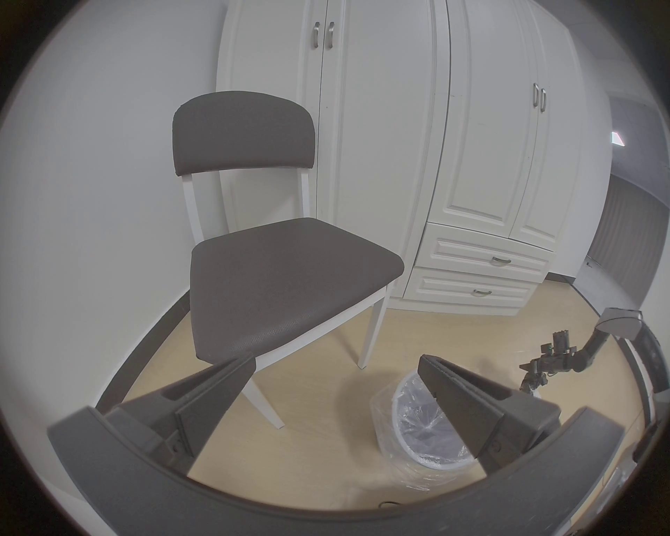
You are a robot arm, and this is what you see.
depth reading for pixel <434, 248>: 64.0 cm
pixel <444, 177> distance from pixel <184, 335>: 117.6 cm
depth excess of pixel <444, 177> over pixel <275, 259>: 18.2 cm
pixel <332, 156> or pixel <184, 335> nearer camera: pixel <332, 156>
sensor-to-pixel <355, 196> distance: 59.0 cm
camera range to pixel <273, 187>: 59.7 cm
